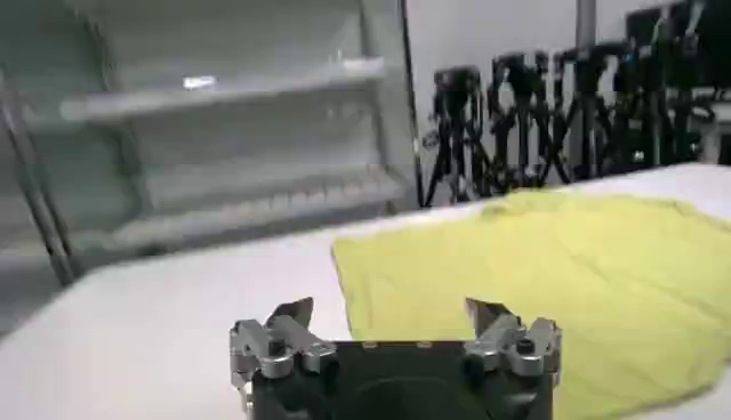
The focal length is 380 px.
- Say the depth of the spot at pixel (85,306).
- around 52.2 cm
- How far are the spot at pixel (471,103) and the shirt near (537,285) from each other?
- around 89.3 cm
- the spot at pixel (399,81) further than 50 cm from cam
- yes
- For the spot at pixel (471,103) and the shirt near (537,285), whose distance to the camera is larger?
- the spot at pixel (471,103)
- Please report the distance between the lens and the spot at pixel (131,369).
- around 37.5 cm
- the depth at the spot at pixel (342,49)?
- around 139.8 cm
